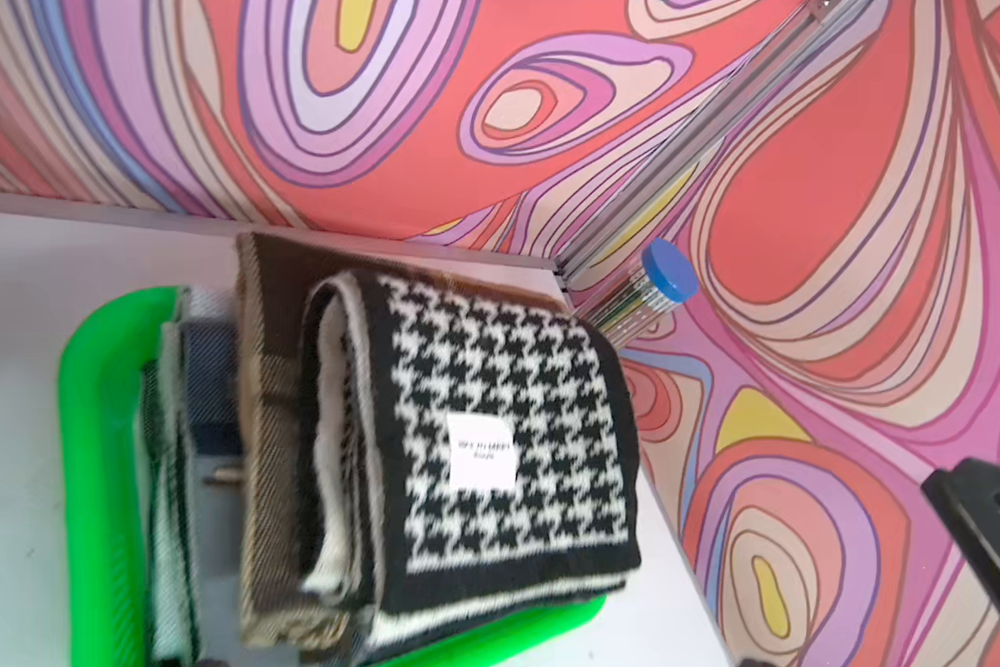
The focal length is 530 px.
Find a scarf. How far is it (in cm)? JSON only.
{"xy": [483, 435], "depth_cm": 31.3}
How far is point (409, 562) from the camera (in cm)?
25.2
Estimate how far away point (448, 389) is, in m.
0.30
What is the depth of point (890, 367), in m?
0.56
